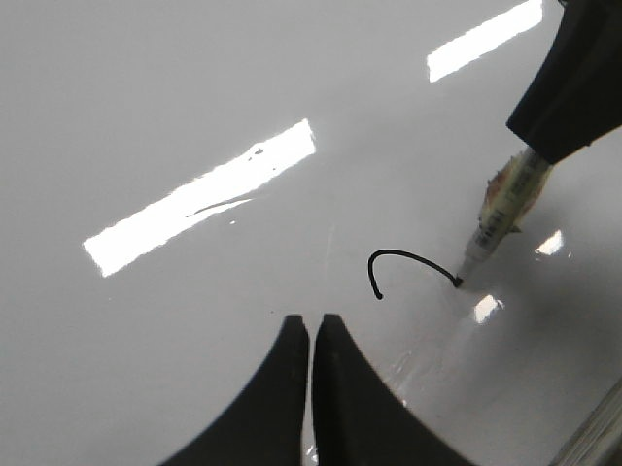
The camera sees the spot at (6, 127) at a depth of 26.7cm.
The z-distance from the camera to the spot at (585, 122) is 22.4cm.
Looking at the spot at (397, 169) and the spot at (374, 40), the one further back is the spot at (374, 40).
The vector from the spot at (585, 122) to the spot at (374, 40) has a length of 19.6cm.
